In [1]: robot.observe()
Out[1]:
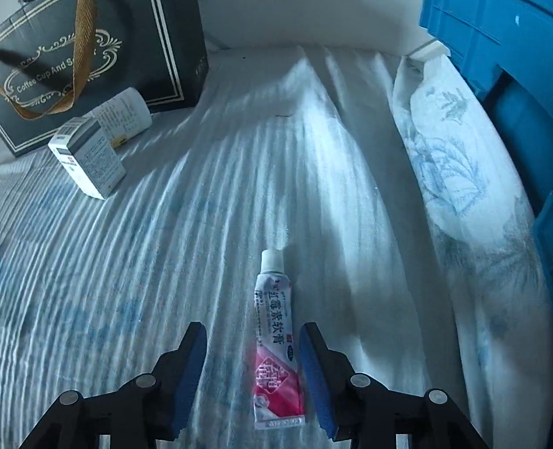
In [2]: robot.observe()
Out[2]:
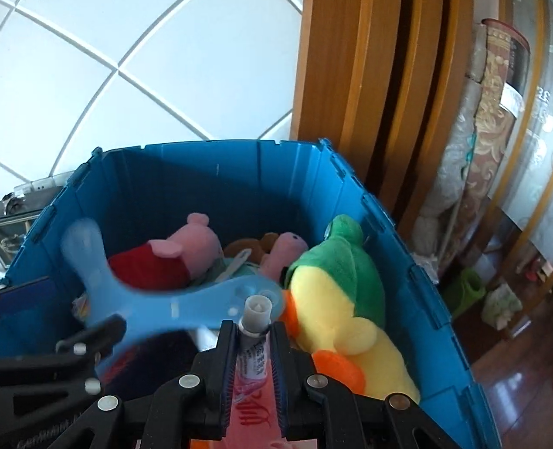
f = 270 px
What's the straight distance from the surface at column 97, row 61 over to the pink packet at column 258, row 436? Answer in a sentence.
The straight-line distance between the surface at column 97, row 61 and the pink packet at column 258, row 436 is 67cm.
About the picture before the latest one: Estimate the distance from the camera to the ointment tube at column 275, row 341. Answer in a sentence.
The ointment tube at column 275, row 341 appears at a camera distance of 11cm.
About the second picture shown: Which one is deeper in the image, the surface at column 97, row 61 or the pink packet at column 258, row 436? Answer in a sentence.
Between the pink packet at column 258, row 436 and the surface at column 97, row 61, the more distant from the lens is the surface at column 97, row 61.
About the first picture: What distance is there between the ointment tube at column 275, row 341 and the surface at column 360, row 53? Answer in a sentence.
The actual distance between the ointment tube at column 275, row 341 and the surface at column 360, row 53 is close to 36cm.
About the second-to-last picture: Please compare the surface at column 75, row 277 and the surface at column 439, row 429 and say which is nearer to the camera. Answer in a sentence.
Between the surface at column 75, row 277 and the surface at column 439, row 429, the lens is nearest to the surface at column 439, row 429.
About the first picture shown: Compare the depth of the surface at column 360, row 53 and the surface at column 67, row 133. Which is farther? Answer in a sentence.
For the surface at column 360, row 53 versus the surface at column 67, row 133, the deeper object is the surface at column 360, row 53.
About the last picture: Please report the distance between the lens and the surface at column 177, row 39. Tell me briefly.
The surface at column 177, row 39 sits 43cm from the camera.
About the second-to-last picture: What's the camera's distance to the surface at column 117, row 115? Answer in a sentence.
In camera coordinates, the surface at column 117, row 115 has a depth of 17cm.
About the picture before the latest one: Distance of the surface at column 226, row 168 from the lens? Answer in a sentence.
The surface at column 226, row 168 appears at a camera distance of 17cm.
